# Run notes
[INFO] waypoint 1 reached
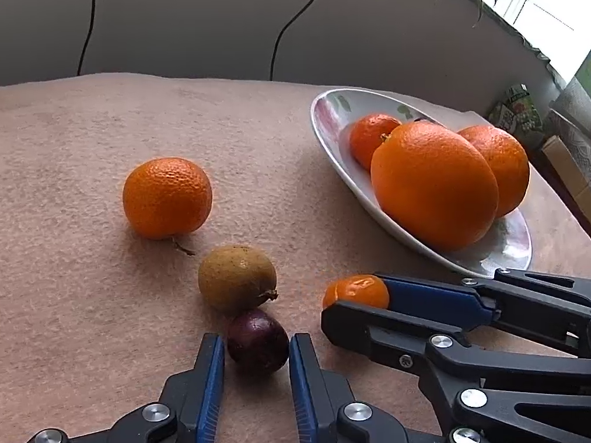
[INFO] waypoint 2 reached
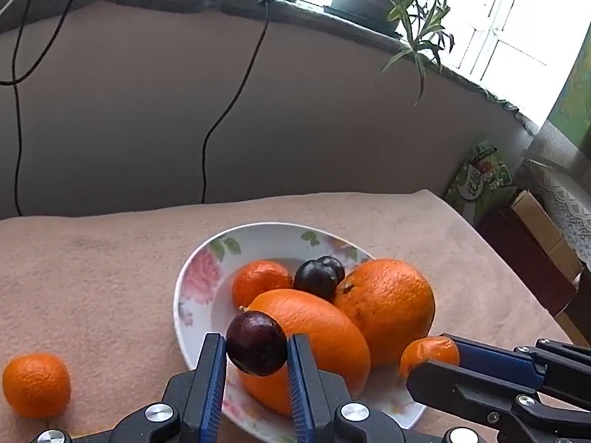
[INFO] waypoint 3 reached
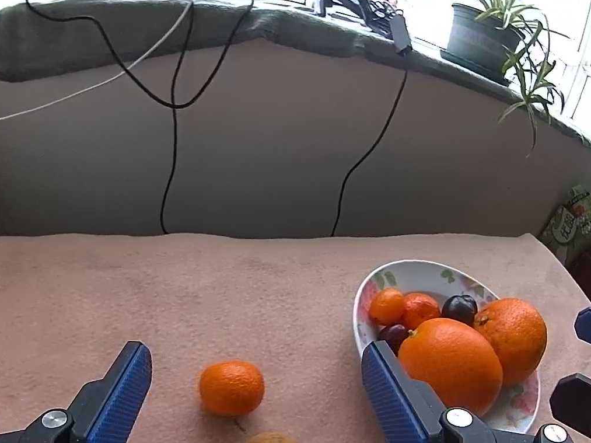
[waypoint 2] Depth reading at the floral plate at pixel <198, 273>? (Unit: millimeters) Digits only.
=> 226
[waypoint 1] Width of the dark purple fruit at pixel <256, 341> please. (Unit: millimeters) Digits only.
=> 20
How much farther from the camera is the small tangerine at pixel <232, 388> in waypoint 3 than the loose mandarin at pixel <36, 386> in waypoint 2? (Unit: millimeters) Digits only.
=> 45
